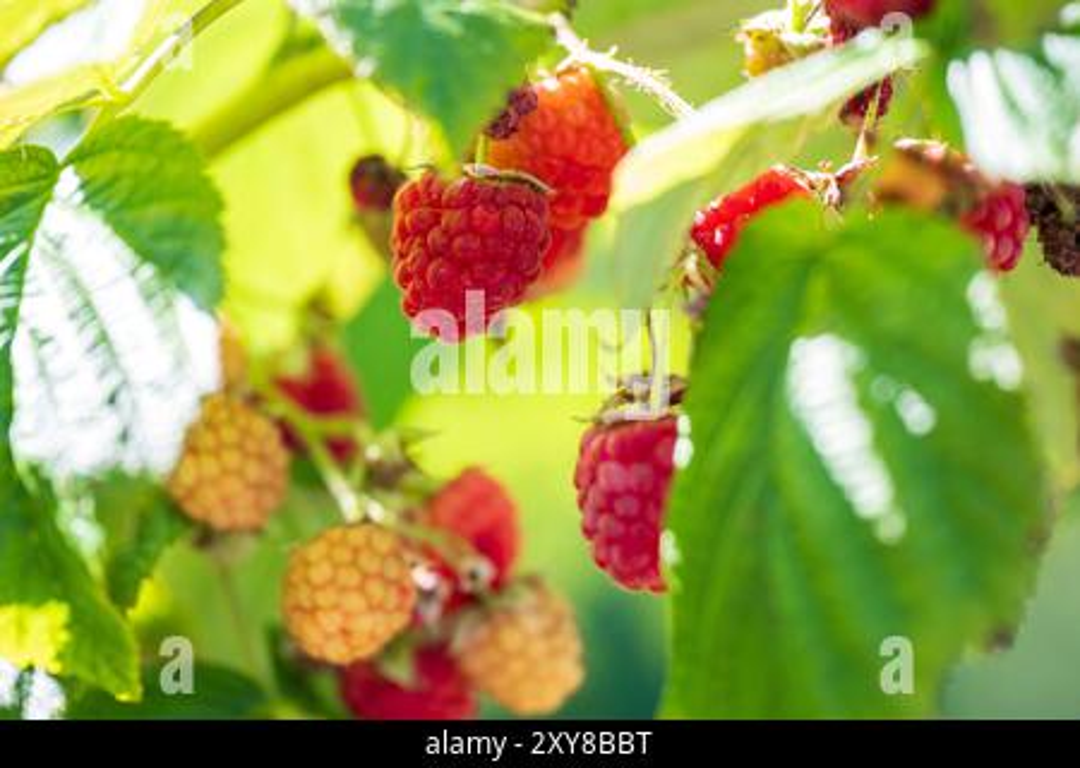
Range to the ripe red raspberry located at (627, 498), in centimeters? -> Its depth is about 40.4 centimeters.
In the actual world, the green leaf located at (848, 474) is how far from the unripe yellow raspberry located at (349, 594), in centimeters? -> I get 13.7 centimeters.
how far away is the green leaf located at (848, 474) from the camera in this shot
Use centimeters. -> Roughly 35.2 centimeters.
